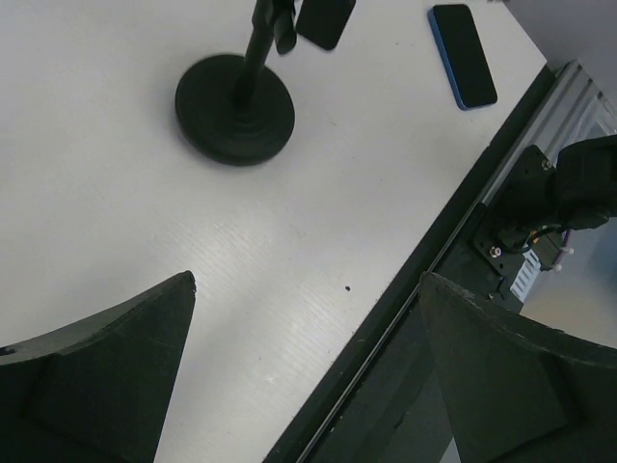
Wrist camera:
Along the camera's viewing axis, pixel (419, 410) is 406 mm out.
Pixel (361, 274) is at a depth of 410 mm.
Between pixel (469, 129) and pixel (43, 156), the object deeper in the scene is pixel (469, 129).
